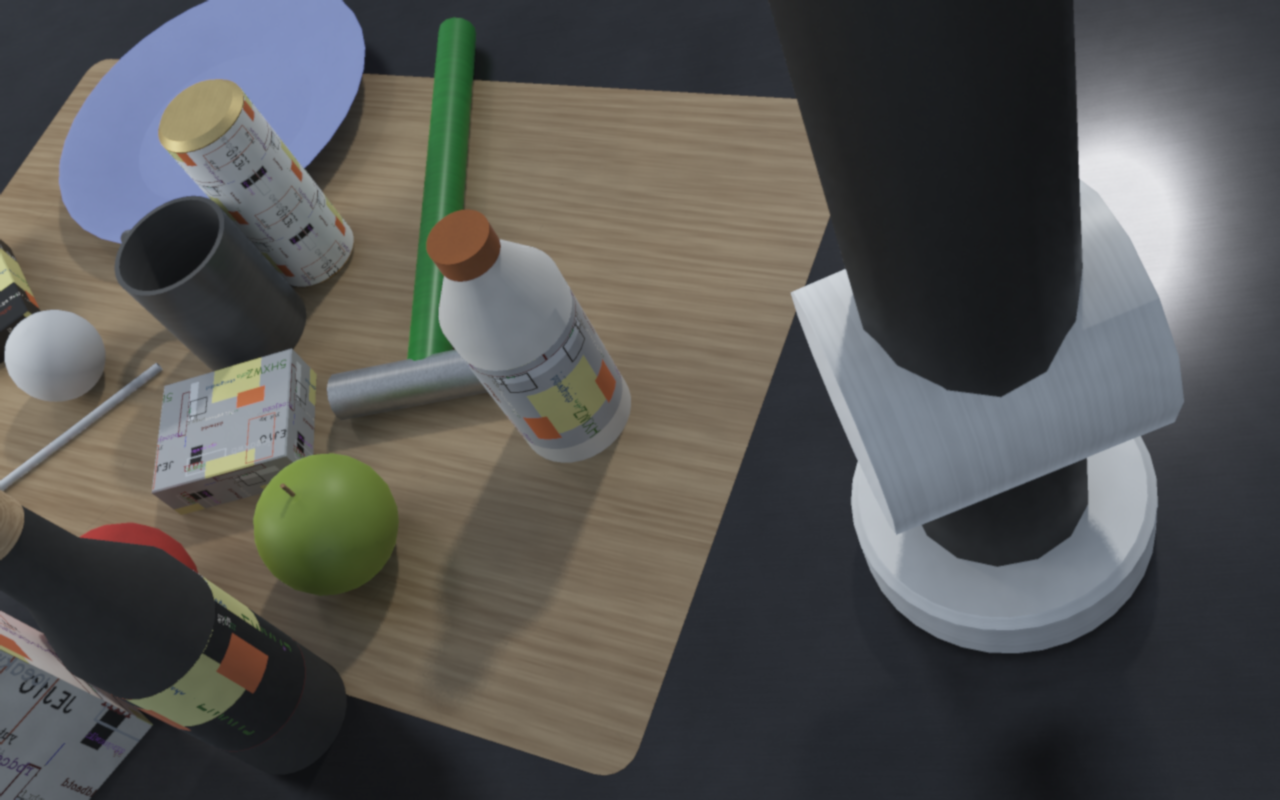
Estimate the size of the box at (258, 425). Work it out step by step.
True size ≈ 9.1 cm
Opposite edges: (156, 456), (314, 409)
Size in pixels = √((314 − 156)² + (456 − 409)²) = 165 px
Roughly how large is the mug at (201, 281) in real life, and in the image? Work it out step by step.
True size ≈ 10.5 cm
Opposite edges: (144, 217), (268, 355)
Size in pixels = √((268 − 144)² + (355 − 217)²) = 186 px
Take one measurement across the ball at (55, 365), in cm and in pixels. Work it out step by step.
True size ≈ 5.5 cm
Opposite edges: (55, 310), (55, 401)
Size in pixels = 401 − 310 = 91 px
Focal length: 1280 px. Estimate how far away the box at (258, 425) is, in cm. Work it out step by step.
Distance from the camera = focal length × true size / size in pixels = 1280 × 9.1 / 165 = 70.6 cm
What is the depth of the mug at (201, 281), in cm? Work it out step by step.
Distance from the camera = focal length × true size / size in pixels = 1280 × 10.5 / 186 = 72.3 cm
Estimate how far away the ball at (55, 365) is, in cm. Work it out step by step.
Distance from the camera = focal length × true size / size in pixels = 1280 × 5.5 / 91 = 77.4 cm
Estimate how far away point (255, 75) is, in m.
0.919
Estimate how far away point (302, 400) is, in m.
0.727
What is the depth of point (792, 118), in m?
0.744
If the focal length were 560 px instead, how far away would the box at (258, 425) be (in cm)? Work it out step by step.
Distance from the camera = focal length × true size / size in pixels = 560 × 9.1 / 165 = 30.9 cm
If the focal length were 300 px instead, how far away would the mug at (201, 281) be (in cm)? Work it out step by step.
Distance from the camera = focal length × true size / size in pixels = 300 × 10.5 / 186 = 16.9 cm
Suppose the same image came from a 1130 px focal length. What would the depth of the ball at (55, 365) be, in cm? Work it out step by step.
Distance from the camera = focal length × true size / size in pixels = 1130 × 5.5 / 91 = 68.3 cm
